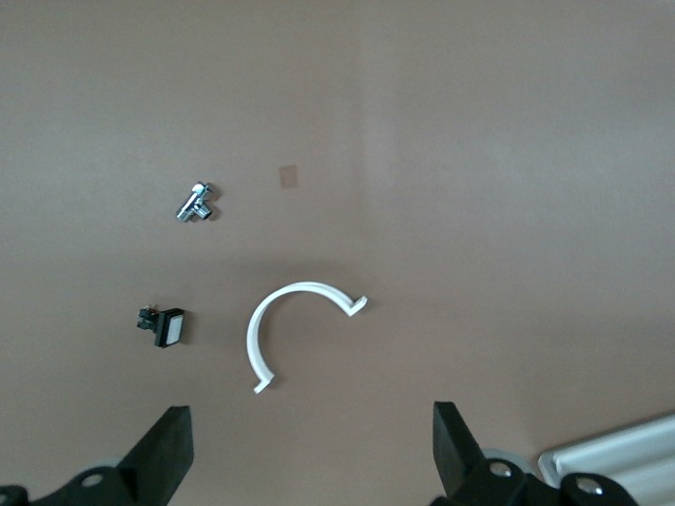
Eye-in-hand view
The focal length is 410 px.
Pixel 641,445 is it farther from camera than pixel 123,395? No.
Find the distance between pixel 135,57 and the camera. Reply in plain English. The scene depth at pixel 135,57 is 54.5 cm.
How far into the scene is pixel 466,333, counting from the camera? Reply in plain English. From the lens, pixel 466,333 is about 53.5 cm away.
